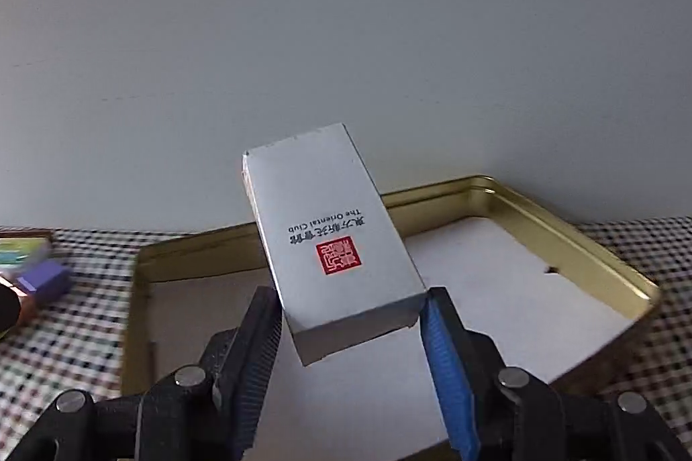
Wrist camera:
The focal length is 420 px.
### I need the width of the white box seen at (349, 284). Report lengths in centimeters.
I'd say 4 cm.

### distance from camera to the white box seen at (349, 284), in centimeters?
The camera is 11 cm from the white box seen at (349, 284).

